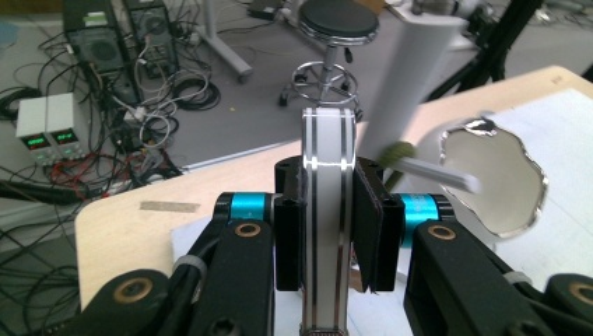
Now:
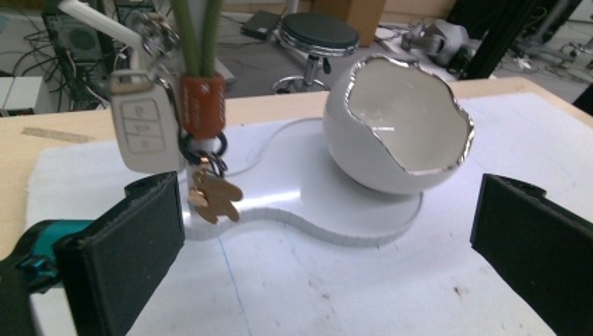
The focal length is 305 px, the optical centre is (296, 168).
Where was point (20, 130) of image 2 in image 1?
[138, 206]
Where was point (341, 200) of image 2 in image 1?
hidden
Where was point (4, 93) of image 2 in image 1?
[42, 115]
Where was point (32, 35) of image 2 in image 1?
[45, 43]
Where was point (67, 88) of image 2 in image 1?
[95, 99]
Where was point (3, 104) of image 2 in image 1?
[44, 127]
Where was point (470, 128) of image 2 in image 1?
[543, 181]
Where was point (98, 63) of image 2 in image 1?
[121, 72]
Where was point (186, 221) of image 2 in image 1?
hidden
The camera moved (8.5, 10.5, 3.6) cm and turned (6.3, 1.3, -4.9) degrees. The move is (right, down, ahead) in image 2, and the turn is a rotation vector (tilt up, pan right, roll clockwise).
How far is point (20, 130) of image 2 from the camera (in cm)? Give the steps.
In image 1: (138, 206)
Lens distortion: small
With the camera's turn undone = (138, 206) rotated by (-6.3, -1.3, 4.9) degrees = (122, 227)
Parallax in x = 122 − 20 = 102 px
Pixels from centre = 122 − 296 = -174 px
Depth = (focal length × move right − pixels from centre × move ahead) / parallax = (305 × 8.5 − (-174) × 3.6) / 102 = (2592.5 − (-626.4)) / 102 = 3218.9 / 102 = 31.6 cm
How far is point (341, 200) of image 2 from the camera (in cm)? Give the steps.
In image 1: hidden, so can't triangulate
Estimated depth ≈ 28.0 cm
